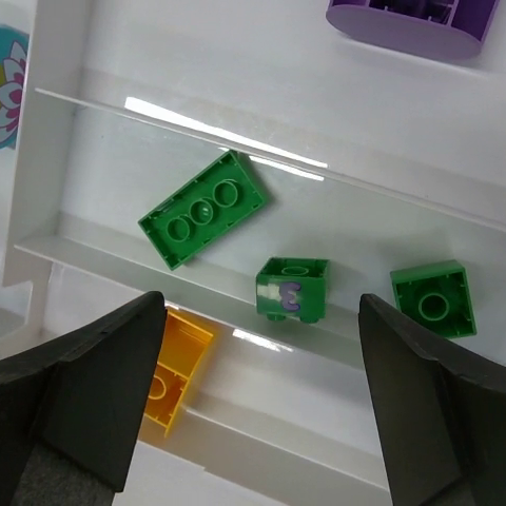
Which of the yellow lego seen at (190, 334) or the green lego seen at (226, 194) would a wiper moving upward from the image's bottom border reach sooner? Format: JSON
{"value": "the yellow lego"}
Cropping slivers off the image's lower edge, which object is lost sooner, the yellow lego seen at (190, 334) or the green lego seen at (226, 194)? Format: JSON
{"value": "the yellow lego"}
